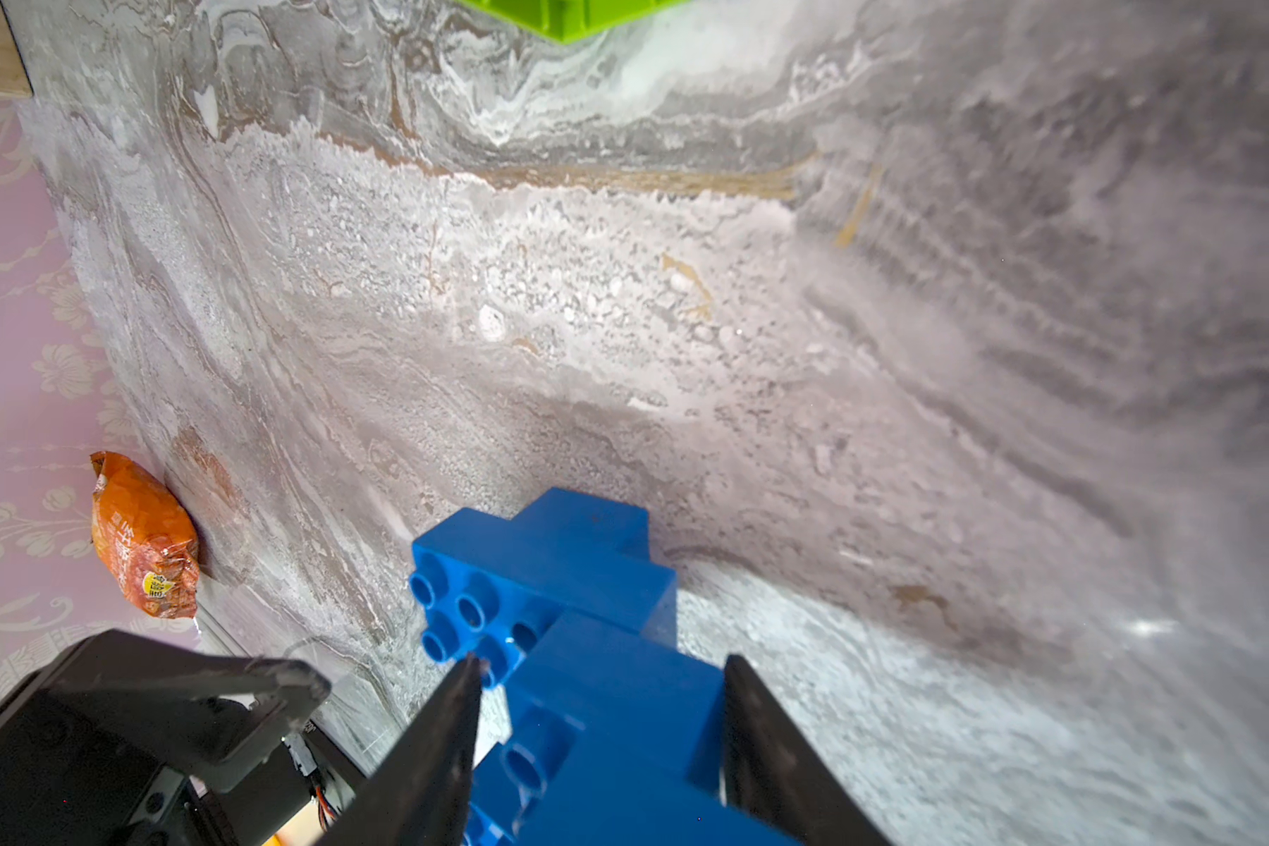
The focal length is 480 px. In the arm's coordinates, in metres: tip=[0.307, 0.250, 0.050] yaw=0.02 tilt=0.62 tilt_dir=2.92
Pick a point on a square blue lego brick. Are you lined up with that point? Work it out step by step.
Square blue lego brick: pixel (603, 679)
Spot straight below the gripper: (595, 684)
Error right in the image ≈ 0.008 m
Error up in the image ≈ 0.014 m
Image right, in the arm's axes = (cos(yaw), sin(yaw)) = (cos(0.02), sin(0.02)) = (1.000, 0.020)
Image up, in the arm's axes = (-sin(yaw), cos(yaw)) = (-0.020, 1.000)
Move = error right * image right + error up * image up = 0.008 * (1.000, 0.020) + 0.014 * (-0.020, 1.000) = (0.008, 0.014) m
Goal = tip + move = (0.307, 0.250) + (0.008, 0.014) = (0.315, 0.264) m
Length of the move = sqrt(0.008^2 + 0.014^2) = 0.016 m
Lined up (within 0.02 m)? 0.016 < 0.02, so yes
